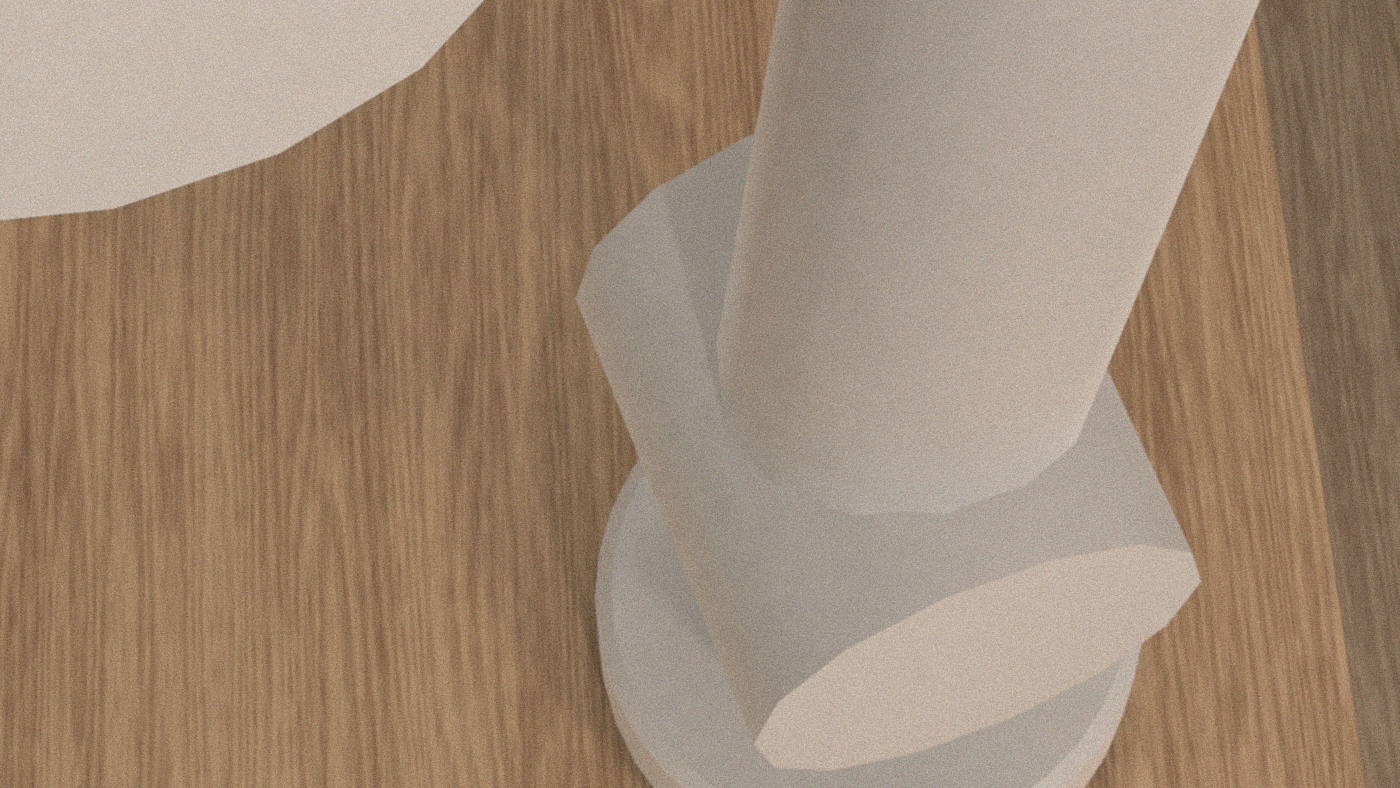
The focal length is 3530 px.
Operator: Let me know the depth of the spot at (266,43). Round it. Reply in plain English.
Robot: Maybe 43 centimeters.
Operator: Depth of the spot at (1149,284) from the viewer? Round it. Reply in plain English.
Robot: Roughly 90 centimeters from the viewpoint.
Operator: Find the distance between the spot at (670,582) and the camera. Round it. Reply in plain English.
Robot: I'd estimate 84 centimeters.
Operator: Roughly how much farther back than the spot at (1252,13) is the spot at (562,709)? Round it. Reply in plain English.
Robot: Something like 31 centimeters.
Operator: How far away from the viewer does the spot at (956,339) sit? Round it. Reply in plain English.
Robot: Depth: 62 centimeters.
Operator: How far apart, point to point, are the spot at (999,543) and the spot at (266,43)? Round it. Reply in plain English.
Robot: About 29 centimeters, straight-line.
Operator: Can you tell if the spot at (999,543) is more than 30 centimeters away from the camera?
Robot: Yes.
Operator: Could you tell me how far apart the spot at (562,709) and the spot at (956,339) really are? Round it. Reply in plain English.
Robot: roughly 27 centimeters
